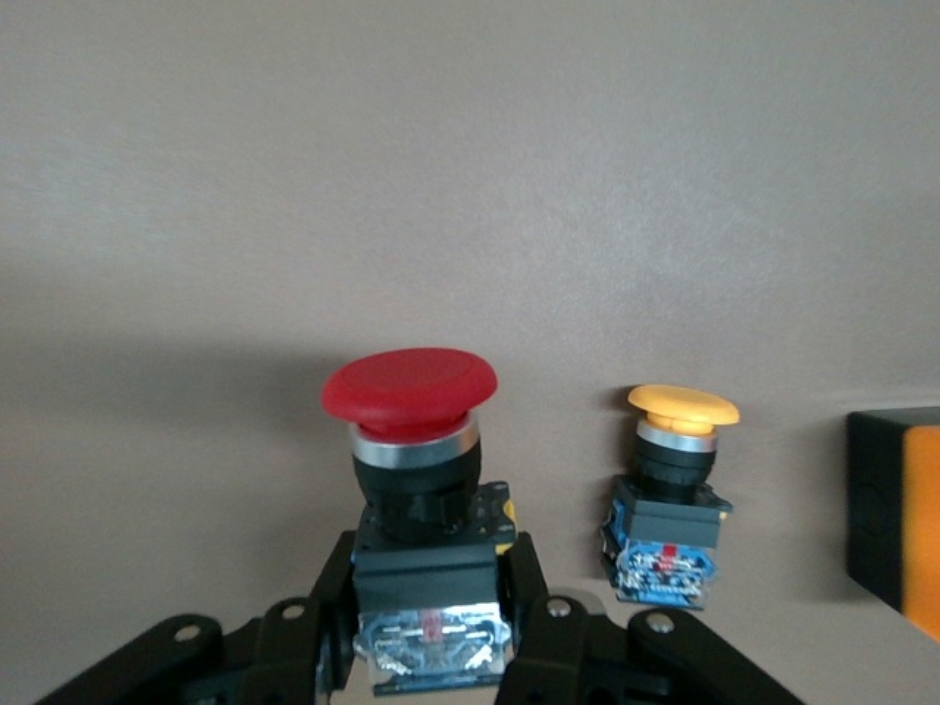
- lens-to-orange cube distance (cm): 18.6
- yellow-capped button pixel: (679, 426)
